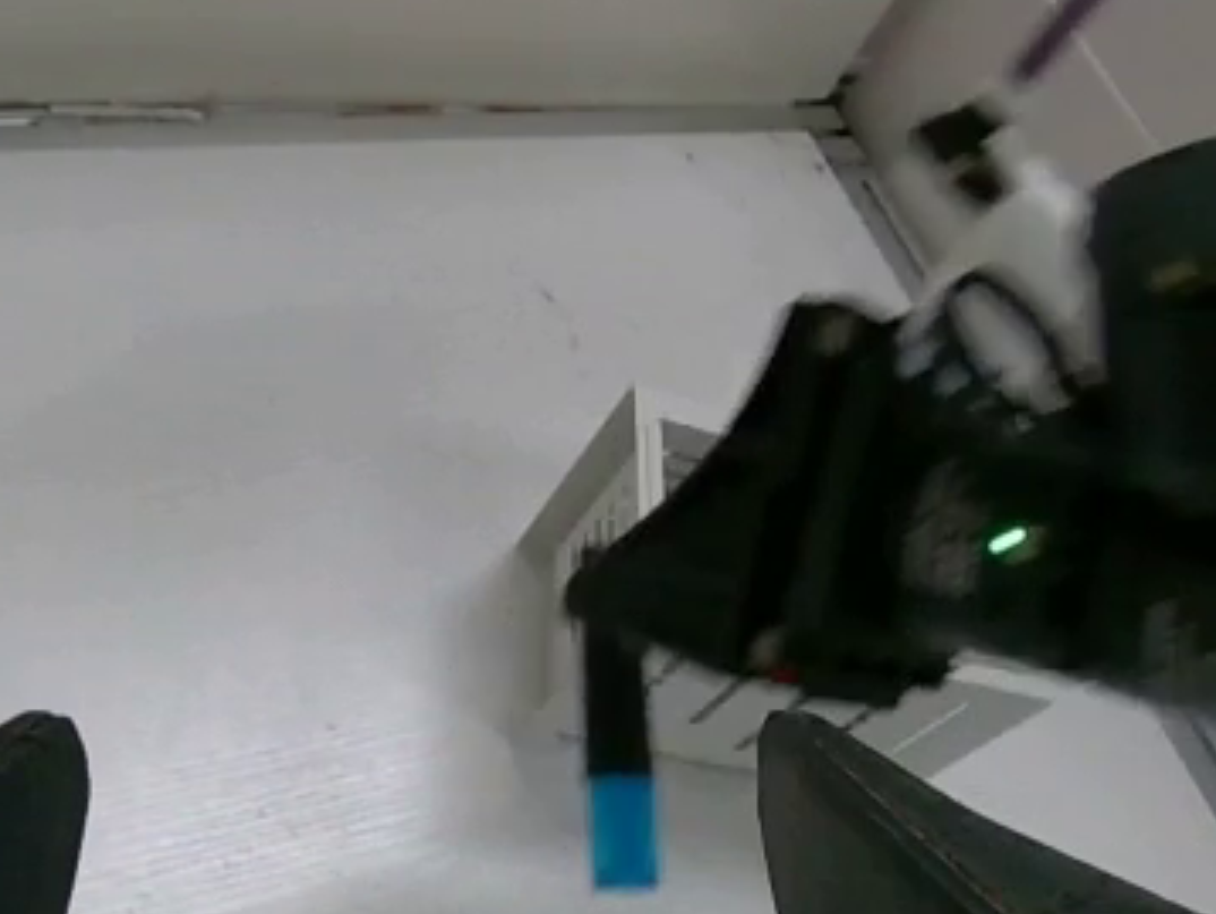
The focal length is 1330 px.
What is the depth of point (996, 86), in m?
0.838
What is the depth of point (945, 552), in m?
0.309
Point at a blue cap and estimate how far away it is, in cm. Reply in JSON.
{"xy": [626, 840], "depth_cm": 38.3}
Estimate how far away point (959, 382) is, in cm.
31.9
